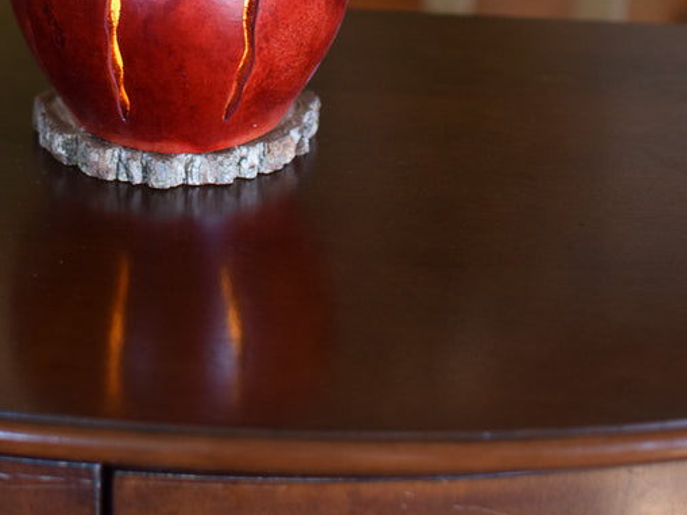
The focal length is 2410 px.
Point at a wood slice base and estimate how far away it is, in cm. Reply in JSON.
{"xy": [173, 166], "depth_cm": 101.8}
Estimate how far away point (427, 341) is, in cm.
92.2
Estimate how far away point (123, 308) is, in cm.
94.1
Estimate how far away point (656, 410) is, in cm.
89.5
